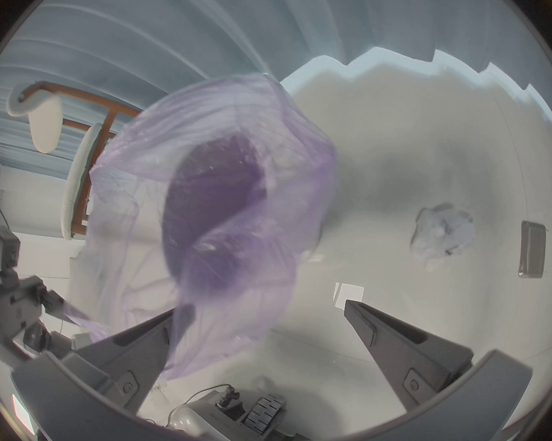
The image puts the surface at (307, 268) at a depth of 0.35 m.
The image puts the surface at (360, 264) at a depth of 0.29 m.
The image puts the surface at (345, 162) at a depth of 0.33 m.
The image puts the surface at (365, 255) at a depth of 0.29 m.
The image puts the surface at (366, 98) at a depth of 0.31 m.
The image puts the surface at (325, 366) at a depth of 0.28 m.
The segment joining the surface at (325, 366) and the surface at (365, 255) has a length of 0.28 m.
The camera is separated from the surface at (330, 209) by 0.34 m.
